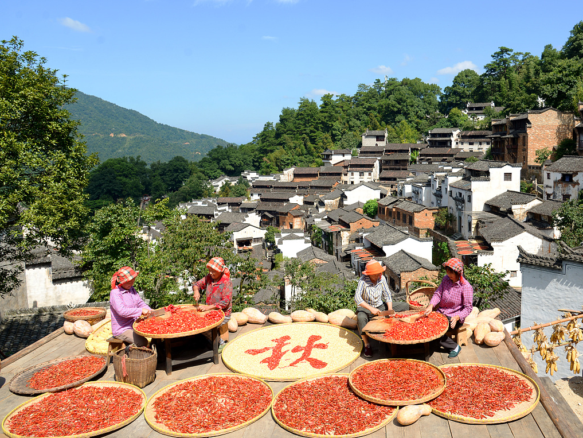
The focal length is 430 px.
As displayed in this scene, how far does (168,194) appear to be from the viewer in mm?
66765

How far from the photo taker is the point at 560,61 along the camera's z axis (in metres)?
33.3

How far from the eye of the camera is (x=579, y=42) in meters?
36.4

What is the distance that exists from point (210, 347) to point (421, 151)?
4857 centimetres

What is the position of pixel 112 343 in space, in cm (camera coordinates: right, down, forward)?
(-213, 148, 507)

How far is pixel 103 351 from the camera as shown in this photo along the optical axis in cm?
542

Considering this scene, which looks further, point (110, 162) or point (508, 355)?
point (110, 162)

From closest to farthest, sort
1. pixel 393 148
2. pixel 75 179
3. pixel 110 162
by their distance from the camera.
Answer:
pixel 75 179 → pixel 393 148 → pixel 110 162

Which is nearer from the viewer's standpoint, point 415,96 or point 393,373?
point 393,373

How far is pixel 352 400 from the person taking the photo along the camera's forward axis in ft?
13.0

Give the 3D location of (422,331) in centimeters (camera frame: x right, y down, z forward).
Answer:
(141, 120, 457)

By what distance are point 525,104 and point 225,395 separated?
36198 millimetres

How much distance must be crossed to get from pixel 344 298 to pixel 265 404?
4252mm

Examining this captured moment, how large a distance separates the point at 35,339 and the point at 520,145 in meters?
32.8

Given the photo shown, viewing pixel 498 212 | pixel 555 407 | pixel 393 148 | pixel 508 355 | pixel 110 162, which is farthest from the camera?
pixel 110 162

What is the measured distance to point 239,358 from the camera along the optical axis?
5.15 metres

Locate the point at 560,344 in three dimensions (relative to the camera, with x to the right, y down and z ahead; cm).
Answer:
(358, 166, 565)

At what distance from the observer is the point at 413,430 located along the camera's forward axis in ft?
11.6

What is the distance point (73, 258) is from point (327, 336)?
39.1 ft

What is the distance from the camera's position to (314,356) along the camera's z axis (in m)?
5.11

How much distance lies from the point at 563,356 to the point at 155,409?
954cm

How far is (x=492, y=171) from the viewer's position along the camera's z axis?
26193 millimetres
